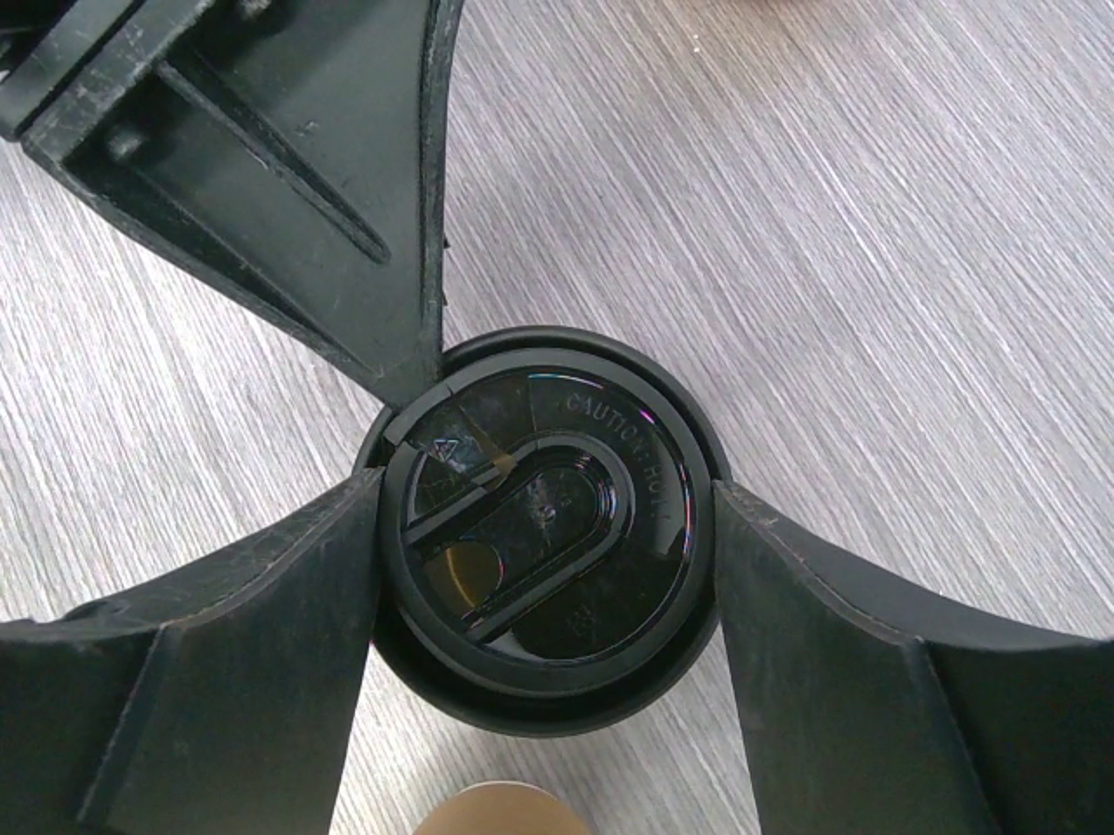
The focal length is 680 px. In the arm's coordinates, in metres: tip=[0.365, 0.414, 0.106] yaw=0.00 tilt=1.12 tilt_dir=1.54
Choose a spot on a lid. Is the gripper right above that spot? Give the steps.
Lid: pixel (549, 522)
Where the gripper would land: (546, 499)
Offset right in the image ≈ 0.000 m
Offset up in the image ≈ -0.006 m
Image right, in the arm's axes = (cos(yaw), sin(yaw)) = (cos(0.00), sin(0.00)) = (1.000, 0.000)
Image up, in the arm's axes = (-sin(yaw), cos(yaw)) = (0.000, 1.000)
Move = offset right × image right + offset up × image up = 0.000 × (1.000, 0.000) + (-0.006) × (0.000, 1.000) = (0.000, -0.006) m
New position = tip + move = (0.365, 0.414) + (0.000, -0.006) = (0.365, 0.408) m
Distance to move = √(0.000² + (-0.006)²) = 0.006 m
Lined up (within 0.02 m)? 0.006 < 0.02, so yes
